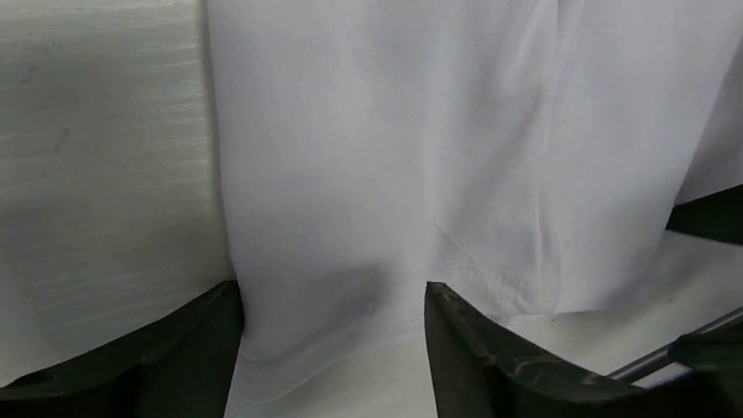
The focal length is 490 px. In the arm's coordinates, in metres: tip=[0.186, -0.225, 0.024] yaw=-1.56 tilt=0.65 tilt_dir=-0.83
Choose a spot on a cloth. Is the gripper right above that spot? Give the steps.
Cloth: at (474, 114)
Where the gripper would land: (311, 271)
Gap right in the picture ≈ 0.061 m
Gap up in the picture ≈ 0.045 m
Picture right, in the arm's axes = (cos(yaw), sin(yaw)) = (cos(-1.56), sin(-1.56)) = (0.011, -1.000)
Picture up, in the arm's axes = (-sin(yaw), cos(yaw)) = (1.000, 0.011)
Move = gap right * picture right + gap up * picture up = 0.061 * (0.011, -1.000) + 0.045 * (1.000, 0.011) = (0.046, -0.061) m
Goal = tip + move = (0.186, -0.225) + (0.046, -0.061) = (0.232, -0.286) m
Length of the move = sqrt(0.046^2 + (-0.061)^2) = 0.076 m
Lined up (within 0.02 m)? 0.076 >= 0.02, so no
